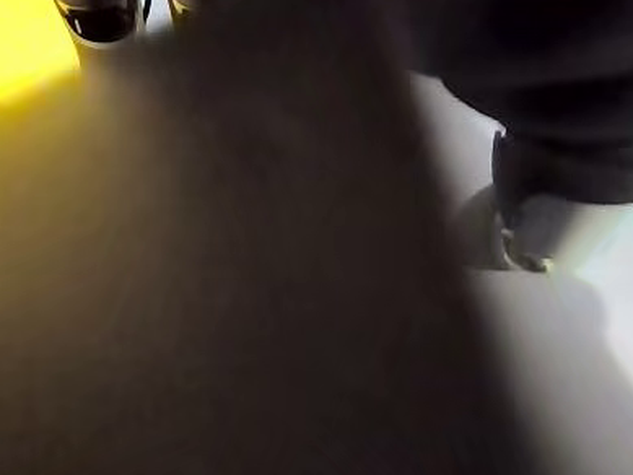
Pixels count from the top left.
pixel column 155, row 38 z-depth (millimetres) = 88
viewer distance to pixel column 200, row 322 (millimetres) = 80
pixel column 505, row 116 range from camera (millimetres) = 71
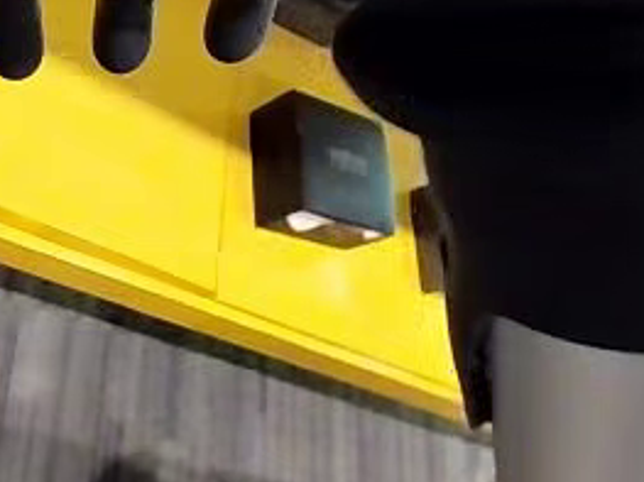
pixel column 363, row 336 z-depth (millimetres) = 624
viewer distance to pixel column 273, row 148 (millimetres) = 585
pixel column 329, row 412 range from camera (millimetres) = 878
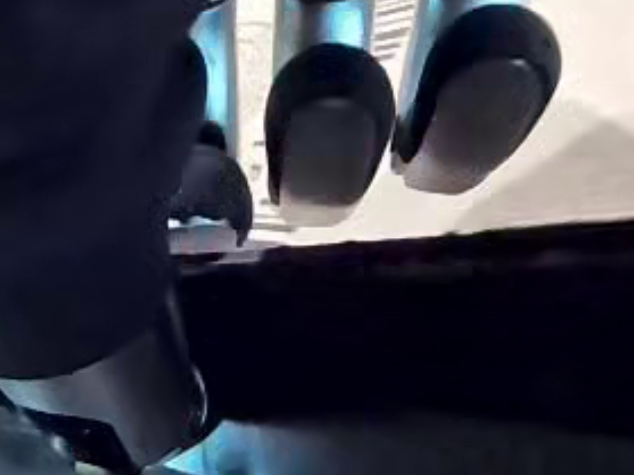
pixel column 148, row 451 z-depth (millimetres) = 102
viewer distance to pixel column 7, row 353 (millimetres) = 75
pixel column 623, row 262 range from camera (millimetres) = 94
